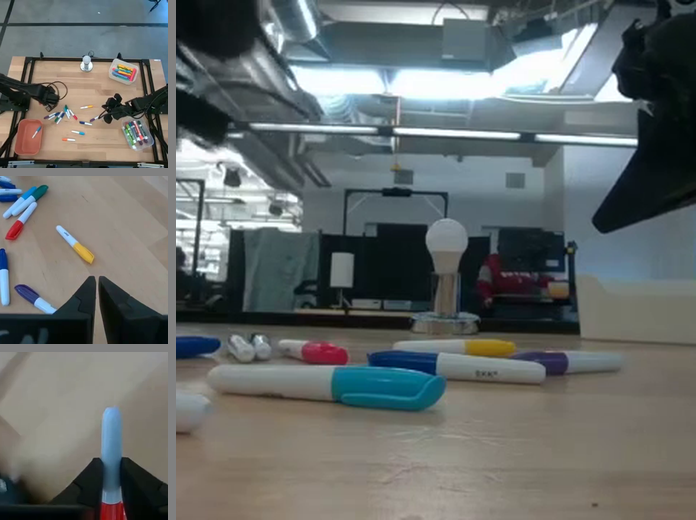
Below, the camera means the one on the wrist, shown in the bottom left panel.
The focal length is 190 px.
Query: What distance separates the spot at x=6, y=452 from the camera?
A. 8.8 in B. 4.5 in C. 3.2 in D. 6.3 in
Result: A.
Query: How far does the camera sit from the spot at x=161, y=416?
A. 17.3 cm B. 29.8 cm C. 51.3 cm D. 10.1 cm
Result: A.
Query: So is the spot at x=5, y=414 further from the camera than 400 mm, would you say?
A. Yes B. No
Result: B.
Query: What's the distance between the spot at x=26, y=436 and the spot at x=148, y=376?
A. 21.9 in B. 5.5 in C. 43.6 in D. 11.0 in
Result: B.
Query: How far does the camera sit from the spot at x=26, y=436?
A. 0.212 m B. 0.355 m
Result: A.
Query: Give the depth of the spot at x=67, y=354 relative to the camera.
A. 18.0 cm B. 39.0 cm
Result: A.
